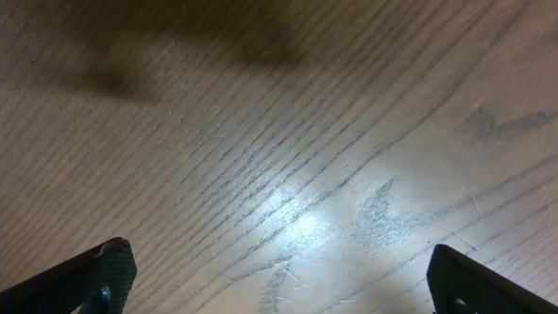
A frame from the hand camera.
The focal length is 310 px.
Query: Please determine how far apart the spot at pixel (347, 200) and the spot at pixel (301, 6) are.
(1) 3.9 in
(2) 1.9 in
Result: 1
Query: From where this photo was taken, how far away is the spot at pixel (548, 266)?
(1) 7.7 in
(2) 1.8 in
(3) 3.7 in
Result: 1
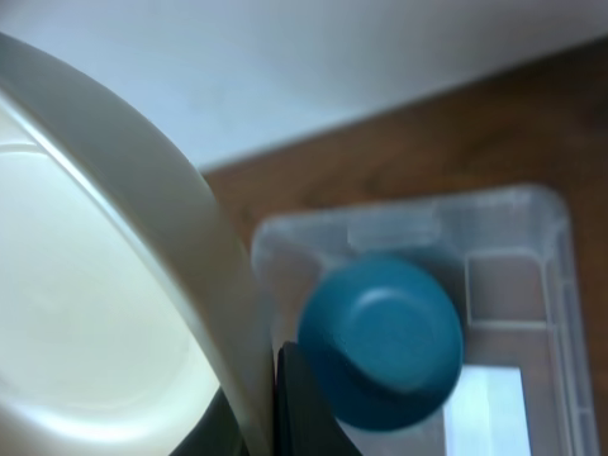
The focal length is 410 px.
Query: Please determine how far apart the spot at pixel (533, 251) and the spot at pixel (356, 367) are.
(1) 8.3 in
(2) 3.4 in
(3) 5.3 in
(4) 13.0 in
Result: 1
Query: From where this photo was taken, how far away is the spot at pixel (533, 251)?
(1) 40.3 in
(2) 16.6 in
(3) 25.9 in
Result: 2
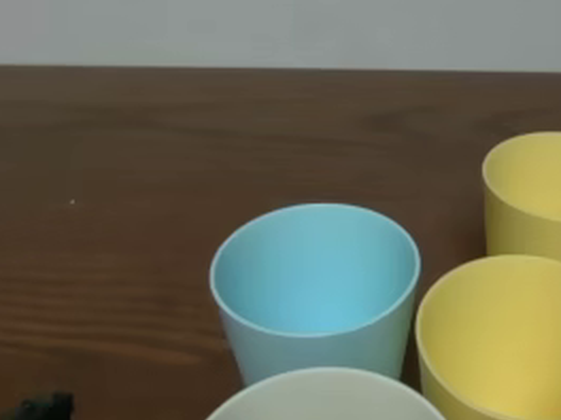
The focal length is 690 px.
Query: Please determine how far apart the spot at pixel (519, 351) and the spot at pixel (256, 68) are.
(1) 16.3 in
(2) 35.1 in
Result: 1
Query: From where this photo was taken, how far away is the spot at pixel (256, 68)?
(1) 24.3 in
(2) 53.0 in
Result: 1
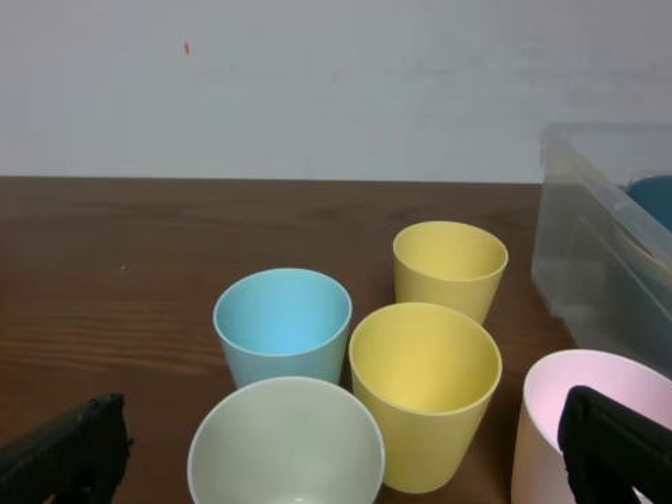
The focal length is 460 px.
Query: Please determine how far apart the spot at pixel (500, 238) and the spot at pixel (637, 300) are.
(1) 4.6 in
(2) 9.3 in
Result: 2
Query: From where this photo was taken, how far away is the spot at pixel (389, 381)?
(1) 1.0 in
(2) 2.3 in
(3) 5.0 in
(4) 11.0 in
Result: 4
